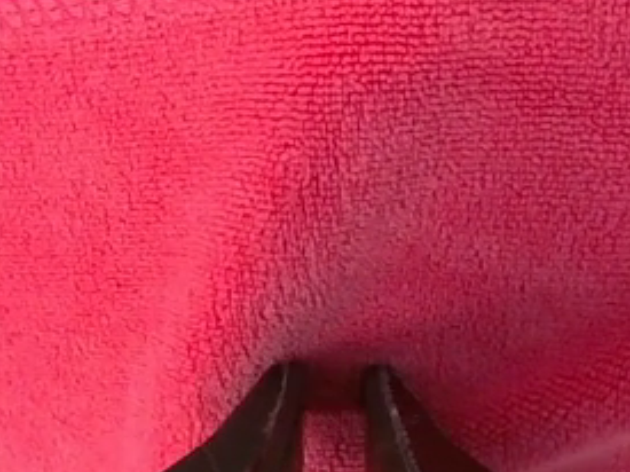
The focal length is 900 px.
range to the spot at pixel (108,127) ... 14.7 cm.
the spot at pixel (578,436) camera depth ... 14.4 cm.
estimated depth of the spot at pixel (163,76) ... 14.0 cm.
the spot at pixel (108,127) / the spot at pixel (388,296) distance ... 5.3 cm.
